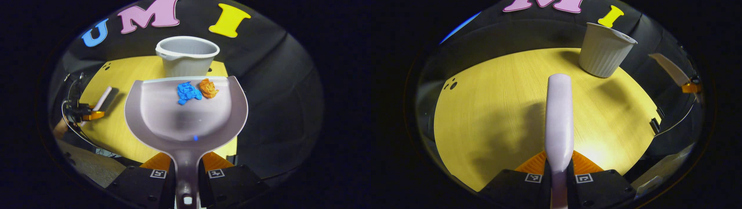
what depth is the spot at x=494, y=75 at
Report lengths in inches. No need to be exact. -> 12 inches
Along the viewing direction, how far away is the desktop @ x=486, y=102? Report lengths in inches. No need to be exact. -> 9 inches
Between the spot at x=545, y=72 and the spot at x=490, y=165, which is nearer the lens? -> The spot at x=490, y=165
